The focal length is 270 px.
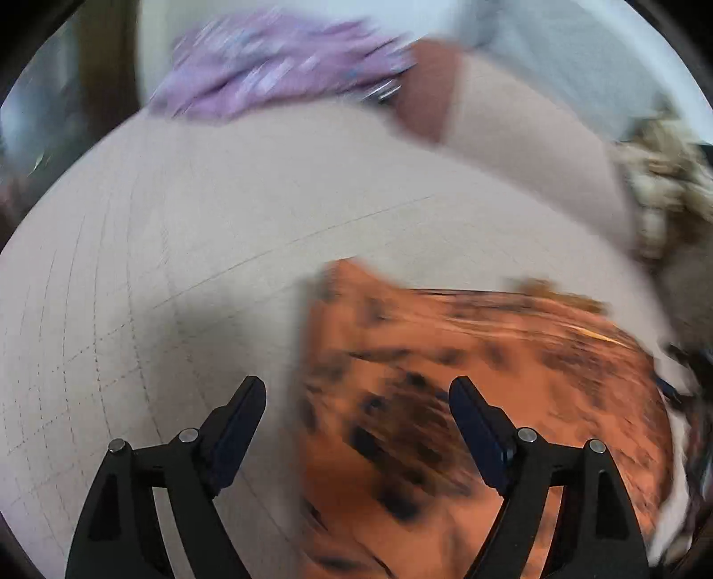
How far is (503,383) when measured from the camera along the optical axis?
13.8 centimetres

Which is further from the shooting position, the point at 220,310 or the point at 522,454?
the point at 220,310

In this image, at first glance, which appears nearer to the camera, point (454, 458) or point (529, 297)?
point (454, 458)

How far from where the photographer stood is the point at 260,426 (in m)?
0.12

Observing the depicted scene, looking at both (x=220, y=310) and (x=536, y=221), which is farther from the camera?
(x=536, y=221)

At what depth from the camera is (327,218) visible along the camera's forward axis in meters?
0.21

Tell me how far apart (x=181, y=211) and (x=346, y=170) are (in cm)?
16.5

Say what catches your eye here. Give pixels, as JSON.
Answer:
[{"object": "purple patterned garment", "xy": [277, 67]}]

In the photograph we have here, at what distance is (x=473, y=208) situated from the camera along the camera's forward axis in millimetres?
274

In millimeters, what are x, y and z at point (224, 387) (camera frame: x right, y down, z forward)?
(-69, 44, 130)

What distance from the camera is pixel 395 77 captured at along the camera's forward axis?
1.174 feet

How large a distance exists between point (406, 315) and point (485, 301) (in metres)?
0.07

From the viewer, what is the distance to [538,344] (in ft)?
0.52

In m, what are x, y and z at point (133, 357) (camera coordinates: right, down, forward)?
(-0.132, 0.031, 0.122)

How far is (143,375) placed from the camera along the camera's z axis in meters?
0.12

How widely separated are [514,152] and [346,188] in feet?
1.12

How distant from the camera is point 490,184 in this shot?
0.33m

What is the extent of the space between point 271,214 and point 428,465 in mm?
202
